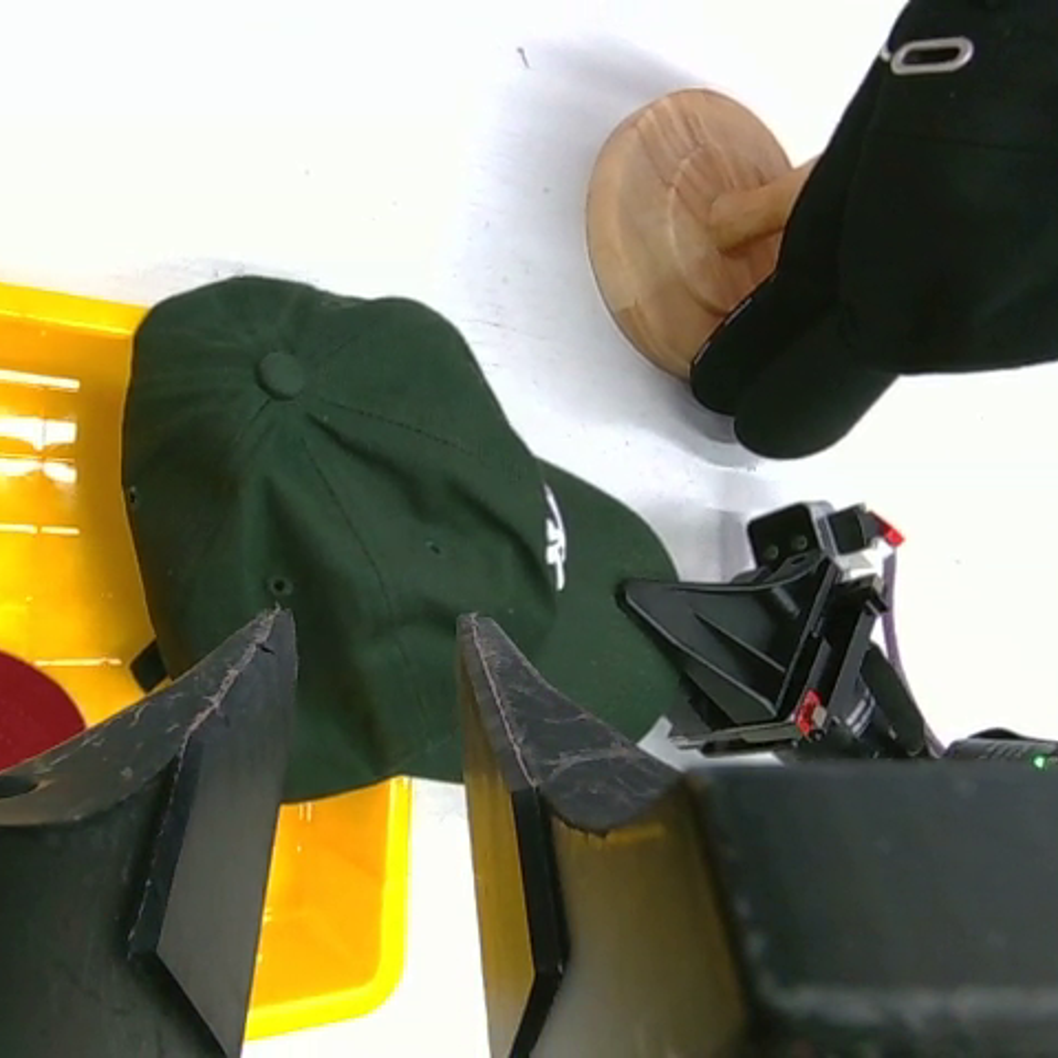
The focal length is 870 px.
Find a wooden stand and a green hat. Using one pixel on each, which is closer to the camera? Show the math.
Wooden stand: pixel (693, 188), depth ≈ 44.8 cm
Green hat: pixel (325, 463), depth ≈ 26.5 cm
Depths: 26.5 < 44.8
Closer to the camera: green hat
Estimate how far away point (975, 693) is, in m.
0.622
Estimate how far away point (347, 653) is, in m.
0.266
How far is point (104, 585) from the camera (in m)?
0.332
